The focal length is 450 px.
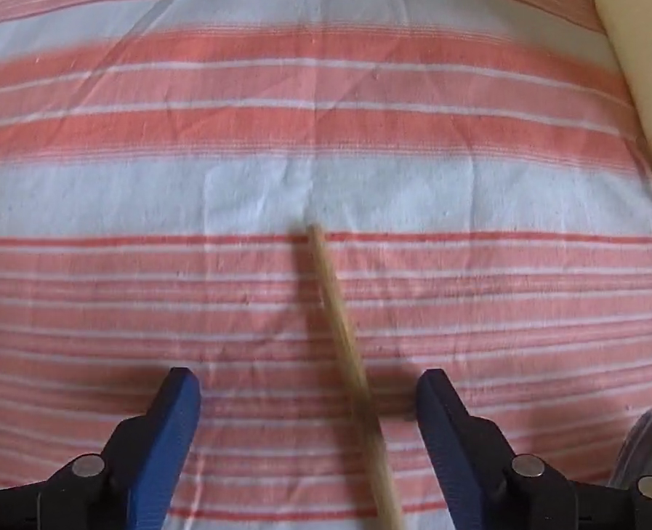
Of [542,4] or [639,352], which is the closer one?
[639,352]

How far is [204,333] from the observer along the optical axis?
0.401 feet

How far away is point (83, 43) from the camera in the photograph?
145 mm

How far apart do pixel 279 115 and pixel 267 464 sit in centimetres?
10.7

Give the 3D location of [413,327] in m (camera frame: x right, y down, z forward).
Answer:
(0.025, 0.018, 0.126)

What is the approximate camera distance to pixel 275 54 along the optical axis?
5.77 inches

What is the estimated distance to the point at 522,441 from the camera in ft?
0.392

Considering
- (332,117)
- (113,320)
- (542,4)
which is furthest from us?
(542,4)

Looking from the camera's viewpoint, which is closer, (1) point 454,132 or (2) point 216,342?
(2) point 216,342

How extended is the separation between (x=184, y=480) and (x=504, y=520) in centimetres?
8.6

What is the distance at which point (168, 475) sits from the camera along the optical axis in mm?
88

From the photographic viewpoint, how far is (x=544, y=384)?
0.124 m

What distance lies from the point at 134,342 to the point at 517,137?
0.143 m

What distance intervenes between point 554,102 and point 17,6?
0.246 meters

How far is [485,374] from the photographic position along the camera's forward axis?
0.124 m

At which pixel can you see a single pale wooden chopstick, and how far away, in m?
(368, 415), 0.119 m

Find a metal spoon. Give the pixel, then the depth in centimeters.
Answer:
(648, 443), 11.3 centimeters

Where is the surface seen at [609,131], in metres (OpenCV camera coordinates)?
(0.115, -0.053, 0.150)

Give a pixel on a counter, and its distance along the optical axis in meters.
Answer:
[237, 86], 0.143 meters

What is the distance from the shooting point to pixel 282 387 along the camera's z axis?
120 millimetres
